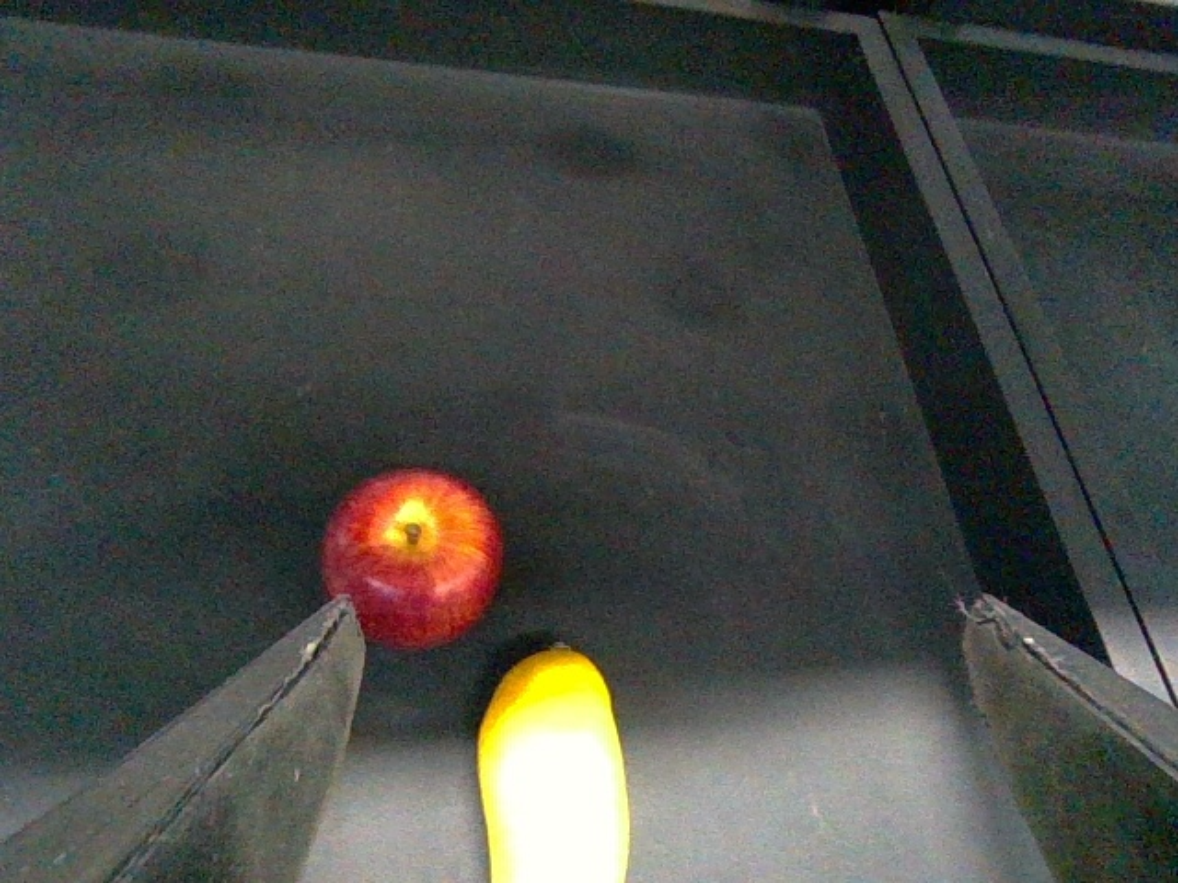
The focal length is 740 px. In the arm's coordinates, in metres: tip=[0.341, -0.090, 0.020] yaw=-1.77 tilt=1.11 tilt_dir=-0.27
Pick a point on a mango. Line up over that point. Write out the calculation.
Mango: at (554, 775)
Spot straight below the gripper: (522, 812)
Gap right in the image ≈ 0.012 m
Gap up in the image ≈ 0.013 m
Image right, in the arm's axes = (cos(yaw), sin(yaw)) = (cos(-1.77), sin(-1.77)) = (-0.198, -0.980)
Image up, in the arm's axes = (-sin(yaw), cos(yaw)) = (0.980, -0.198)
Move = gap right × image right + gap up × image up = 0.012 × (-0.198, -0.980) + 0.013 × (0.980, -0.198) = (0.010, -0.014) m
Goal = tip + move = (0.341, -0.090) + (0.010, -0.014) = (0.351, -0.104) m
Distance to move = √(0.010² + (-0.014)²) = 0.017 m
Lined up to begin with (within 0.02 m)? 0.017 < 0.02, so yes
